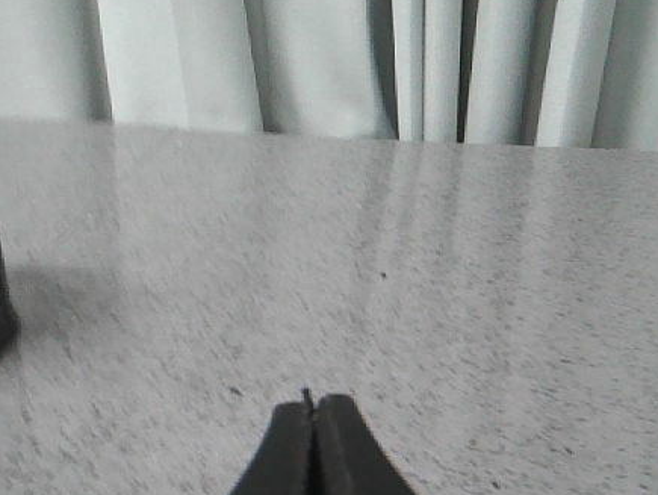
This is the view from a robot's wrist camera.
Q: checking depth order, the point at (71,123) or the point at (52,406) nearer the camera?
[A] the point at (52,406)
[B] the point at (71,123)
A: [A] the point at (52,406)
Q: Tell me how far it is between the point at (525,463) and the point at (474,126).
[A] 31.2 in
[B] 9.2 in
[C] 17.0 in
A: [C] 17.0 in
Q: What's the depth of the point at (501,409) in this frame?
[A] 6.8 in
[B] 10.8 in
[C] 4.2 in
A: [B] 10.8 in
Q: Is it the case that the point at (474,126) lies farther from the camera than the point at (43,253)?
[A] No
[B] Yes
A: [B] Yes
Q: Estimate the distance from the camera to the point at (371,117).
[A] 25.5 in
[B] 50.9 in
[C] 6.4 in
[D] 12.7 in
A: [A] 25.5 in
